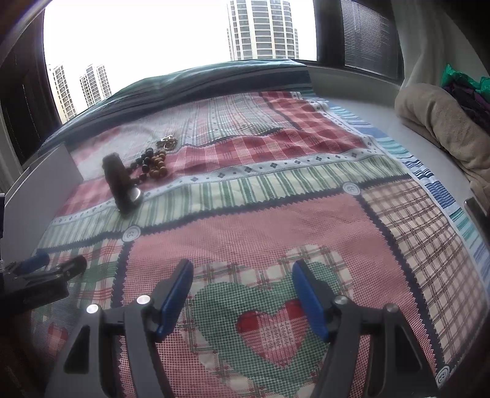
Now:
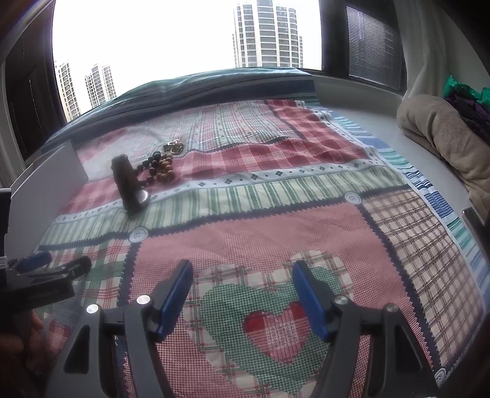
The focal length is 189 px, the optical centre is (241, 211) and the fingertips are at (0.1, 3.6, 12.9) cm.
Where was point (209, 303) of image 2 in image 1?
[201, 303]
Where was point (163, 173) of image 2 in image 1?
[155, 170]
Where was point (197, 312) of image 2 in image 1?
[189, 312]
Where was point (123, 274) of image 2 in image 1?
[116, 274]
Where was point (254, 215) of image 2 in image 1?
[248, 209]
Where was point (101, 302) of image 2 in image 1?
[97, 303]
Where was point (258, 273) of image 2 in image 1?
[252, 270]
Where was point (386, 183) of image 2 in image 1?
[385, 173]
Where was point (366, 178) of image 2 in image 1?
[364, 167]
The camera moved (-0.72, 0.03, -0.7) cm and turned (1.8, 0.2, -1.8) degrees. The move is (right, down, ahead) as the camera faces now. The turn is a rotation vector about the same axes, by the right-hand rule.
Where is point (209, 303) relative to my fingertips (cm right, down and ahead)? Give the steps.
In image 1: (201, 303)
Lens distortion: too large to triangulate
Depth ~ 12.4 cm
Right of the camera ~ -2.3 cm
Down from the camera ~ 6.7 cm
From the fingertips = (right, down, depth) - fingertips = (-2.3, 6.7, 12.4) - (0.1, 3.6, 12.9) = (-2.4, 3.1, -0.5) cm
Between the fingers? no
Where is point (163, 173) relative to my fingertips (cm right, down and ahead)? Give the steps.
In image 1: (155, 170)
Lens distortion: small
Corrected for the turn = (155, 170) rotated by (-1.8, -0.2, 1.8) degrees = (156, 173)
Parallax in x = 156 - 163 = -7 px, too small to triangulate
Depth ~ 25.5 cm
Right of the camera ~ -11.5 cm
Down from the camera ~ -5.6 cm
From the fingertips = (right, down, depth) - fingertips = (-11.5, -5.6, 25.5) - (0.1, 3.6, 12.9) = (-11.6, -9.2, 12.6) cm
Between the fingers? no
